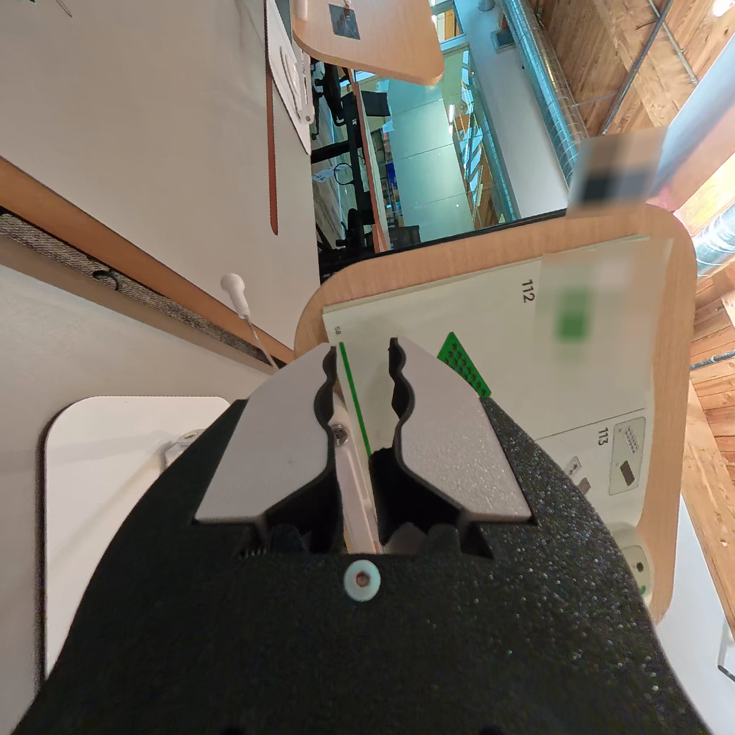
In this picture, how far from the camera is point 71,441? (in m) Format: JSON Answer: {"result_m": 0.18}
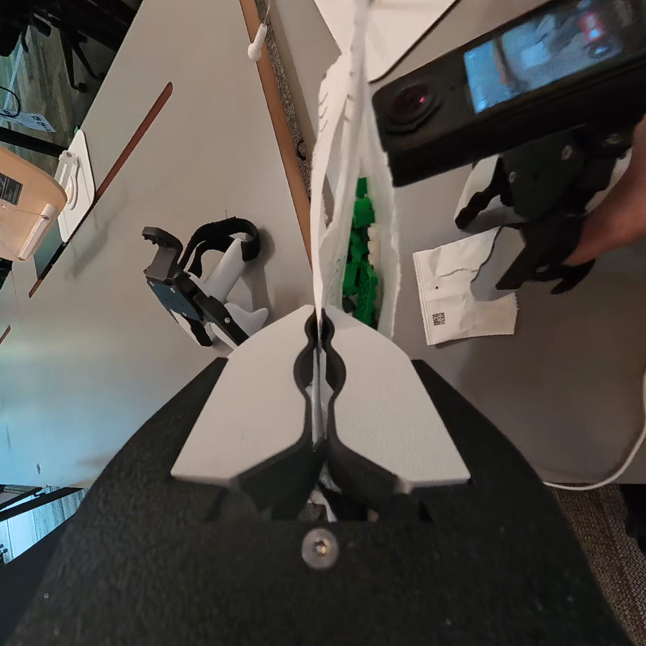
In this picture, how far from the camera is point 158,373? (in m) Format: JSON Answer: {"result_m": 0.52}
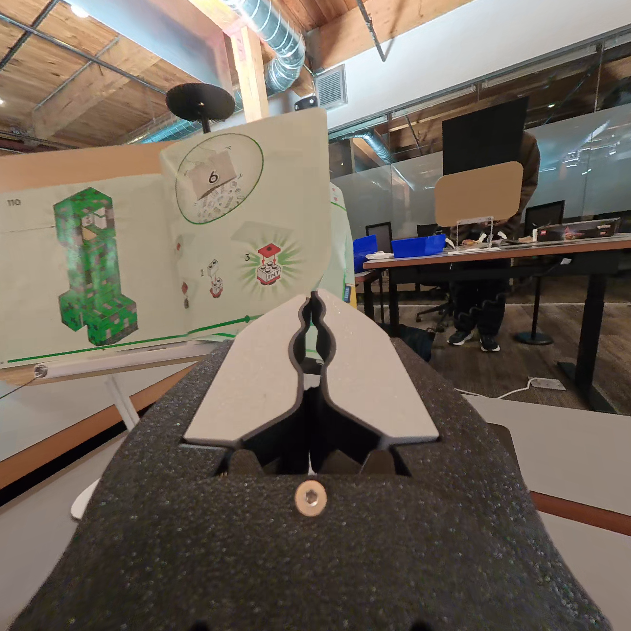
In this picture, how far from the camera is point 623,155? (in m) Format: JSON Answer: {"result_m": 2.46}
